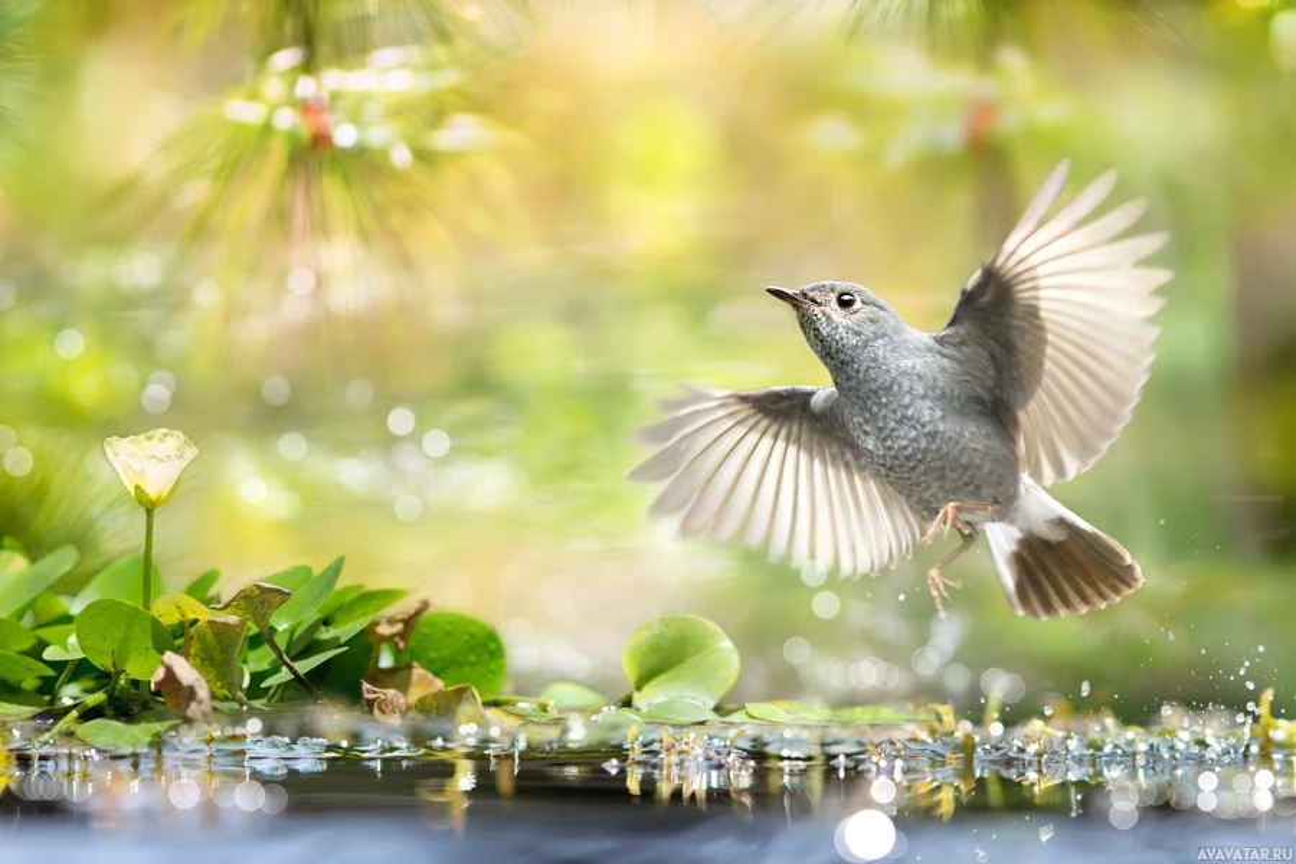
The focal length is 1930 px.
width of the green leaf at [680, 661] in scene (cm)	3.1
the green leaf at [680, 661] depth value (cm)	50.4
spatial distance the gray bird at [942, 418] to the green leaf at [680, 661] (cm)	9.3
